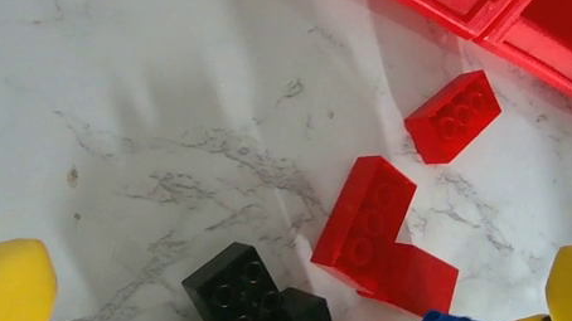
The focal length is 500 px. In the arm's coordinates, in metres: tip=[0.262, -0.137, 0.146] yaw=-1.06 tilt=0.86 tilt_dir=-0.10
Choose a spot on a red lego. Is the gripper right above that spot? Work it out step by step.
Red lego: at (452, 117)
Spot straight below the gripper: (122, 225)
Offset right in the image: about 0.185 m
Offset up in the image: about 0.059 m
Image right, in the arm's axes = (cos(yaw), sin(yaw)) = (cos(-1.06), sin(-1.06)) = (0.489, -0.872)
Image up, in the arm's axes = (-sin(yaw), cos(yaw)) = (0.872, 0.489)
Move = offset right * image right + offset up * image up = 0.185 * (0.489, -0.872) + 0.059 * (0.872, 0.489) = (0.142, -0.132) m
Target = tip + move = (0.262, -0.137) + (0.142, -0.132) = (0.404, -0.269) m
Length of the move = sqrt(0.142^2 + (-0.132)^2) = 0.194 m
Lined up (within 0.02 m)? 0.194 >= 0.02, so no
